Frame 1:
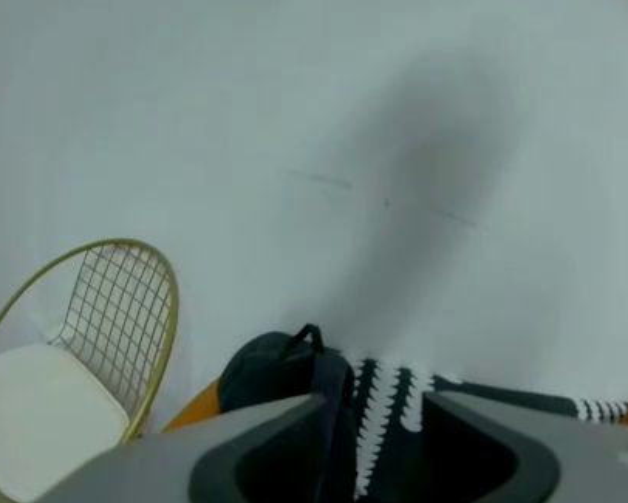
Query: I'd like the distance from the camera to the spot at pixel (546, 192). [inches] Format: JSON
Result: {"answer_in": 12.4}
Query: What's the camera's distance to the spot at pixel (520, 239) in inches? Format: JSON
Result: {"answer_in": 13.3}
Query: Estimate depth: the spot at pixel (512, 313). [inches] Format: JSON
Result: {"answer_in": 13.7}
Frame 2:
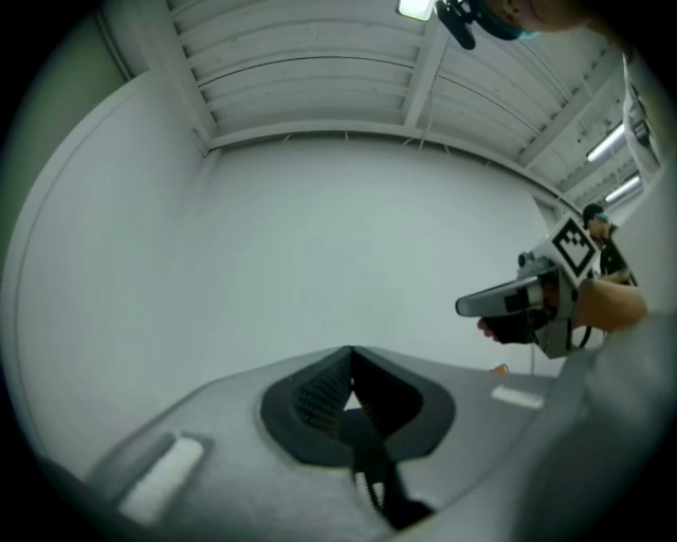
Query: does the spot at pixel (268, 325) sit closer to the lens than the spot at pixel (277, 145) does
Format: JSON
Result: {"answer": true}
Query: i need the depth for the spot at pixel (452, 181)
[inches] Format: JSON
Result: {"answer_in": 50.9}
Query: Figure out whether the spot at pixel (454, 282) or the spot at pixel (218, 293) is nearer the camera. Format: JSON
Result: {"answer": "spot at pixel (218, 293)"}
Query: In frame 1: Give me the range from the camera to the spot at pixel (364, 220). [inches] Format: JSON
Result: {"answer_in": 15.4}
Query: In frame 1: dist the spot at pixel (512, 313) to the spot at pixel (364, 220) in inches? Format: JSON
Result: {"answer_in": 13.9}
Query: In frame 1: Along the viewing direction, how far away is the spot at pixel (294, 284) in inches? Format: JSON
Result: {"answer_in": 16.6}
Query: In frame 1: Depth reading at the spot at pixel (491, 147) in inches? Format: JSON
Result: {"answer_in": 13.3}
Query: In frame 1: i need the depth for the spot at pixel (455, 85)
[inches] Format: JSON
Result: {"answer_in": 13.3}
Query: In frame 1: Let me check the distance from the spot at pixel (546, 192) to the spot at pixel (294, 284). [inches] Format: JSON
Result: {"answer_in": 20.6}
